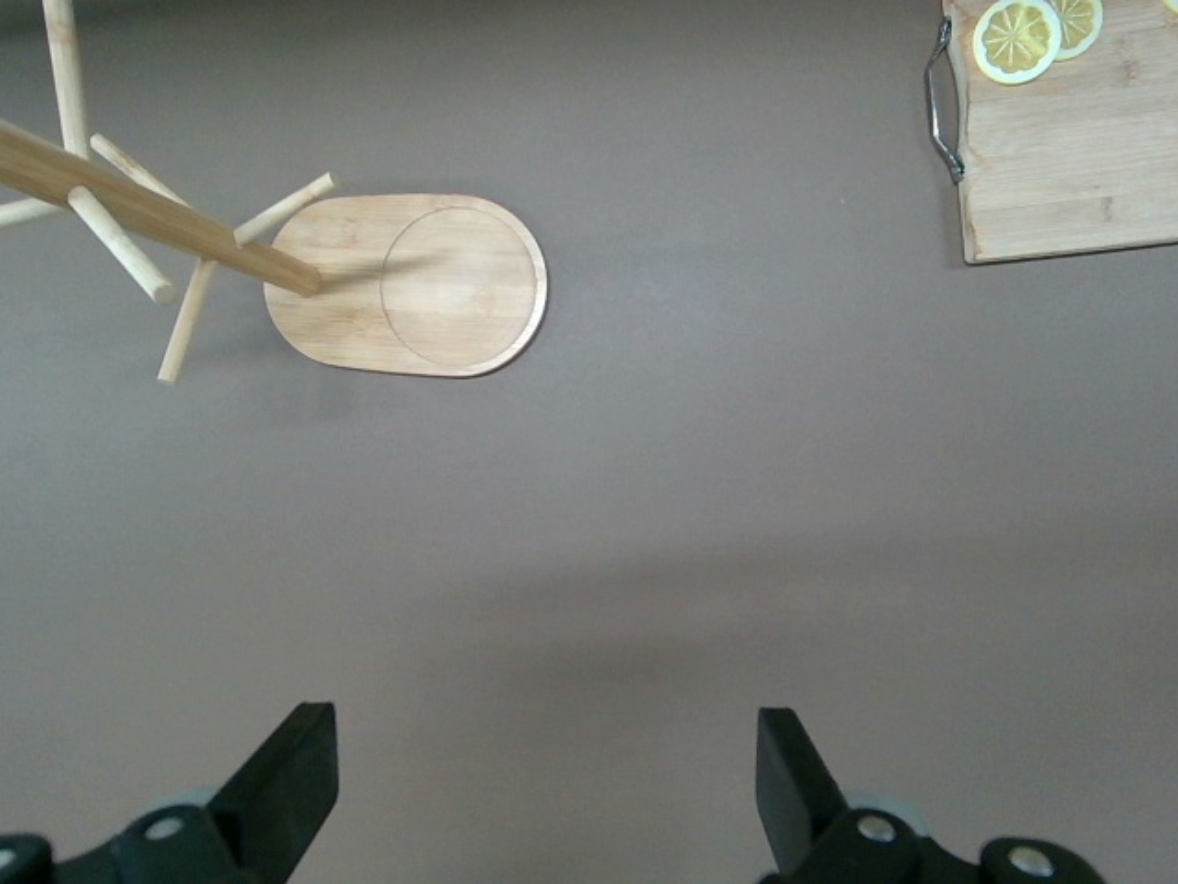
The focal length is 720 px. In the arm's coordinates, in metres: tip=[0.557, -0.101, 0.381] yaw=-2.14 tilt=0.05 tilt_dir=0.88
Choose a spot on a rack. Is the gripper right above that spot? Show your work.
Rack: at (170, 220)
Spot straight below the gripper: (607, 489)
Error right in the picture: about -0.214 m
Error up in the picture: about 0.167 m
Picture right, in the arm's axes = (cos(yaw), sin(yaw)) = (cos(-2.14), sin(-2.14)) = (-0.539, -0.842)
Picture up, in the arm's axes = (-sin(yaw), cos(yaw)) = (0.842, -0.539)
Move = error right * picture right + error up * picture up = -0.214 * (-0.539, -0.842) + 0.167 * (0.842, -0.539) = (0.256, 0.090) m
Goal = tip + move = (0.557, -0.101) + (0.256, 0.090) = (0.813, -0.011) m
Distance to move = sqrt(0.256^2 + 0.090^2) = 0.271 m
Lined up (within 0.02 m)? 0.271 >= 0.02, so no
